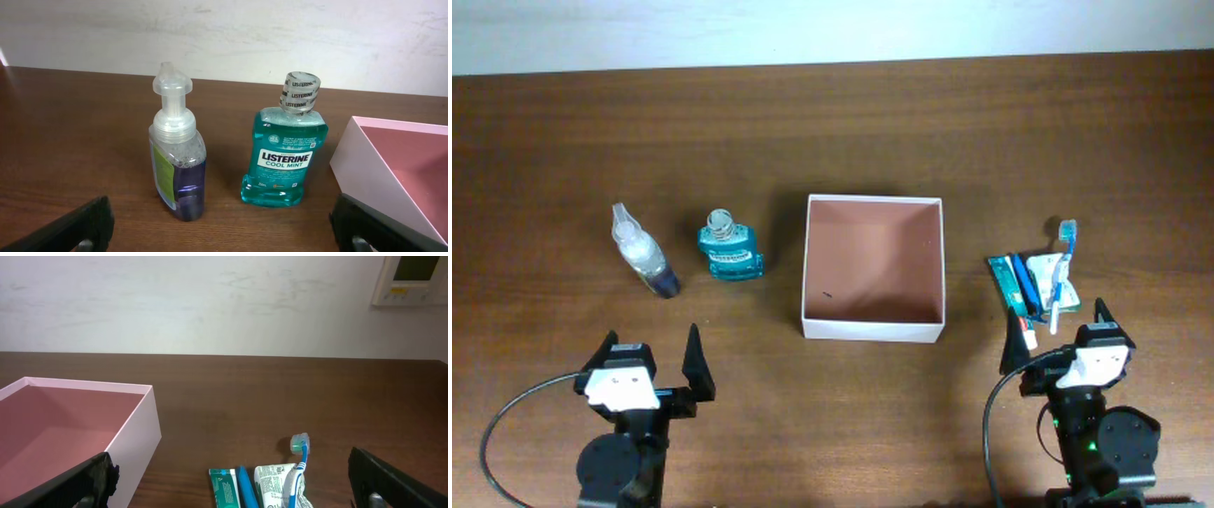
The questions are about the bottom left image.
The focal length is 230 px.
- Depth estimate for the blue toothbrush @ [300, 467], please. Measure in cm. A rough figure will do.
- The depth is 26 centimeters.
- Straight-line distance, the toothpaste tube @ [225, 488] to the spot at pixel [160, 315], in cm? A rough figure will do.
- They're about 47 centimeters apart.
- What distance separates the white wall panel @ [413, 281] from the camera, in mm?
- 505 millimeters, roughly.
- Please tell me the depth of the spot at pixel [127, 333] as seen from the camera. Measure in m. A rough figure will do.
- About 0.61 meters from the camera.
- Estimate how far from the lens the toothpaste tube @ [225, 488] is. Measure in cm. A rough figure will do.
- Around 26 centimeters.
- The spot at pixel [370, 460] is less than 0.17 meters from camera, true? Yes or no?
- Yes.
